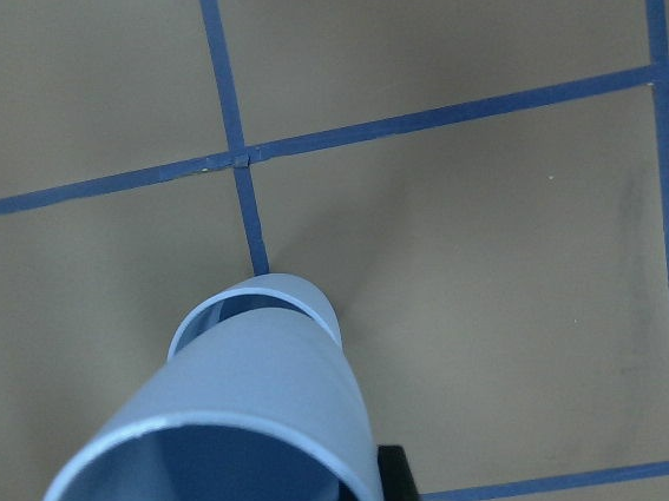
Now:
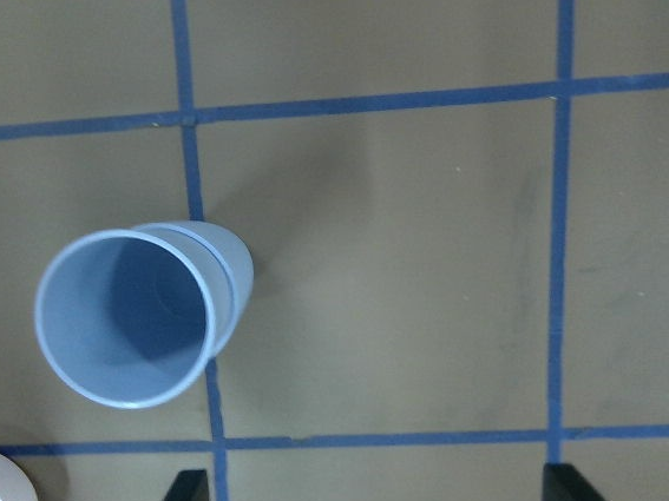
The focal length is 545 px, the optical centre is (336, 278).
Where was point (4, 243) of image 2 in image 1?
[48, 322]
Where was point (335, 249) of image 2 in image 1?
[420, 283]
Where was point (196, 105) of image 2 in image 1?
[247, 143]
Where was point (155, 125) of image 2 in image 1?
[204, 171]
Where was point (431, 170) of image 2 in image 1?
[520, 182]
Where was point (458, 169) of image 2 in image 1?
[551, 177]
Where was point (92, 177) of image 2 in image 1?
[139, 237]
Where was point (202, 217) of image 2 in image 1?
[267, 268]
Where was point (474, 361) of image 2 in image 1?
[593, 391]
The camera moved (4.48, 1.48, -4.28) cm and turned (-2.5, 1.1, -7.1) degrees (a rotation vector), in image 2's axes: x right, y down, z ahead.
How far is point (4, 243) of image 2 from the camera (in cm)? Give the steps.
Match in image 1: (48, 322)
Lens distortion: small
Corrected for the turn = (48, 322) rotated by (2.5, -1.1, 7.1) degrees = (33, 262)
Parallax in x = 33 − 4 = 29 px
Pixels from centre = 33 − 336 = -303 px
Depth = (focal length × move right − pixels from centre × move ahead) / parallax = (545 × 4.48 − (-303) × (-4.28)) / 29 = (2441.6 − 1296.84) / 29 = 1144.76 / 29 = 39.5 cm
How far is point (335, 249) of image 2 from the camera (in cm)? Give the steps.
Match in image 1: (420, 283)
Lens distortion: small
Corrected for the turn = (420, 283) rotated by (2.5, -1.1, 7.1) degrees = (410, 269)
Parallax in x = 410 − 335 = 75 px
Pixels from centre = 410 − 336 = 74 px
Depth = (focal length × move right − pixels from centre × move ahead) / parallax = (545 × 4.48 − 74 × (-4.28)) / 75 = (2441.6 − (-316.72)) / 75 = 2758.32 / 75 = 36.8 cm
